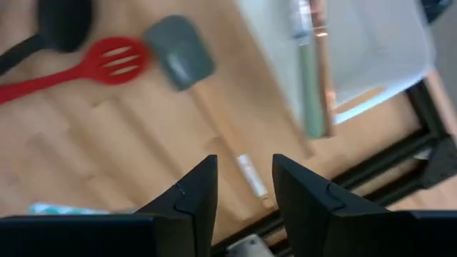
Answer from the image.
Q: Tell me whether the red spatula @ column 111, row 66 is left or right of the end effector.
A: Left.
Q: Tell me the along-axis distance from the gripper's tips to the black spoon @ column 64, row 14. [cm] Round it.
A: 19 cm.
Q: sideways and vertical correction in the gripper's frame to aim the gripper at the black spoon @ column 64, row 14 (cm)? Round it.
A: Left 20 cm, up 8 cm.
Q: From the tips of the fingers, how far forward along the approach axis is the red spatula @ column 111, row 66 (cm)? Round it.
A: 20 cm.
